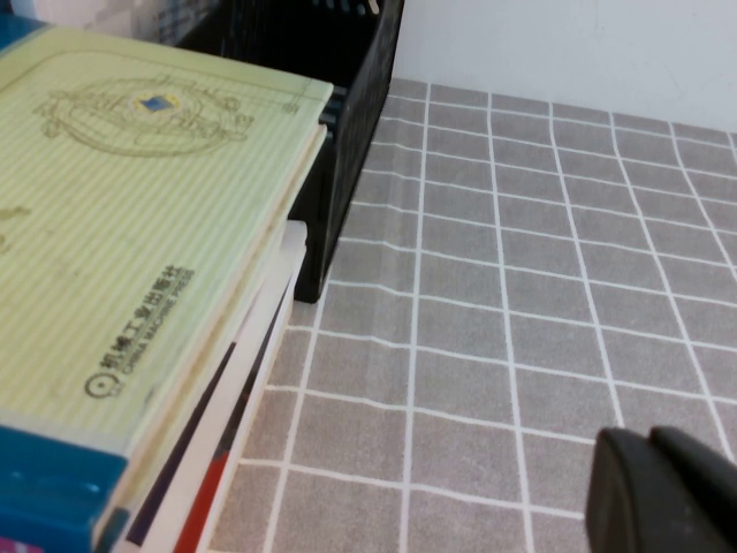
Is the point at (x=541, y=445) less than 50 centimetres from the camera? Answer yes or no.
Yes.

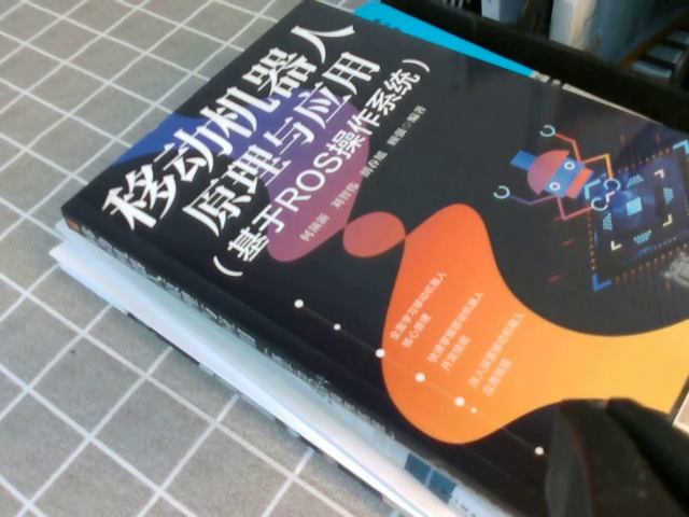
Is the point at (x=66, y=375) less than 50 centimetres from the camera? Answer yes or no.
Yes.

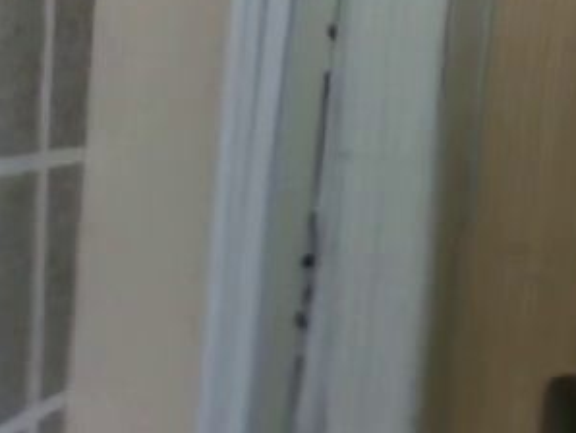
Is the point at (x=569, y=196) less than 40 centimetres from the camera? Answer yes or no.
Yes.

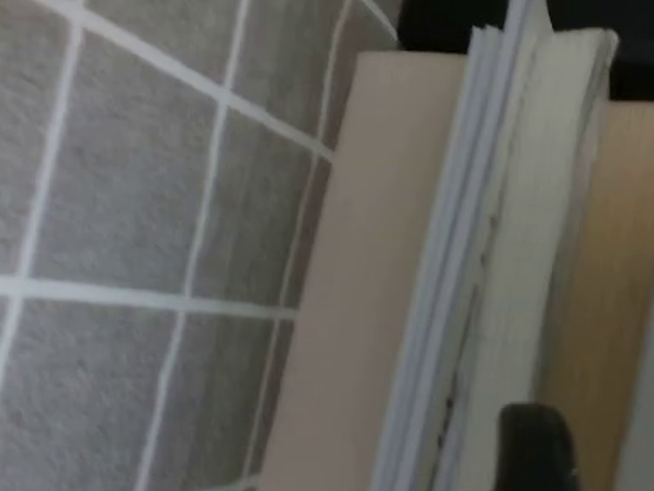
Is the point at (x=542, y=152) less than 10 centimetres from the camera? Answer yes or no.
No.

